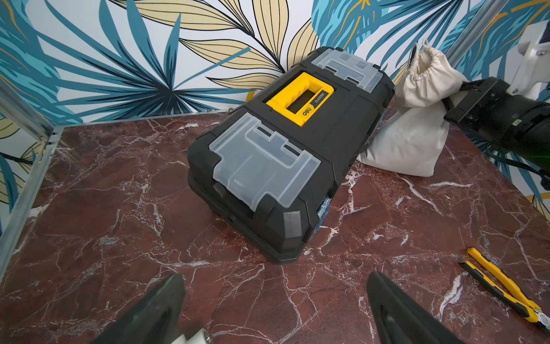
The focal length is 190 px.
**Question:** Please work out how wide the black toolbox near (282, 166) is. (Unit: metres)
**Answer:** It's about 0.181 m across.

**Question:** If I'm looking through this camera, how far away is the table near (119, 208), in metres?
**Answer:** Its depth is about 0.379 m.

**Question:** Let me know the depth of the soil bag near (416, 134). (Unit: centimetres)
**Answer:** 38.7 cm.

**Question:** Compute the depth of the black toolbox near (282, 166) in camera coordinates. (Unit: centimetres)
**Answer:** I'd say 24.4 cm.

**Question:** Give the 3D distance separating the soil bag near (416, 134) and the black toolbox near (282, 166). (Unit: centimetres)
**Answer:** Roughly 31.7 cm.

